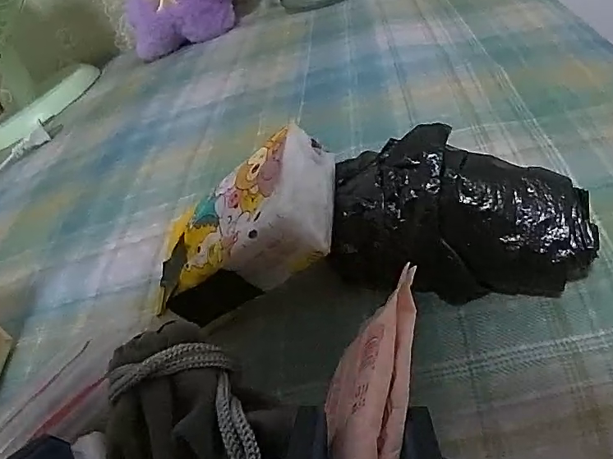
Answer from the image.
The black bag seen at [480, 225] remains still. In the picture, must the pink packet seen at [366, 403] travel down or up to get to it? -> up
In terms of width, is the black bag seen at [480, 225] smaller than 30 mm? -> No.
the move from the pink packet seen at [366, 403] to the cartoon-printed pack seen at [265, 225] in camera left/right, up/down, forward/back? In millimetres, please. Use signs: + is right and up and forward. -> (-29, 45, 30)
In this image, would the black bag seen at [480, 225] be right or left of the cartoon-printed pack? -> right
